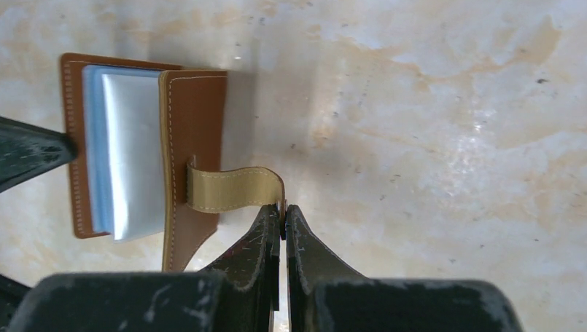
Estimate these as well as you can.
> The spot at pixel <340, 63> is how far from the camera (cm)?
About 17 centimeters from the camera.
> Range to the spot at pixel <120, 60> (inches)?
Estimated at 6 inches.
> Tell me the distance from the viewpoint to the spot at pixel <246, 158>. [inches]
8 inches, roughly.
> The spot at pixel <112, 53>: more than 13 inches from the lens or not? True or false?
false
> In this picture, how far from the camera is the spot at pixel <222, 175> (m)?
0.15 meters from the camera.
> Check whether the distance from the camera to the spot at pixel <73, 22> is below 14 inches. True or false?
true
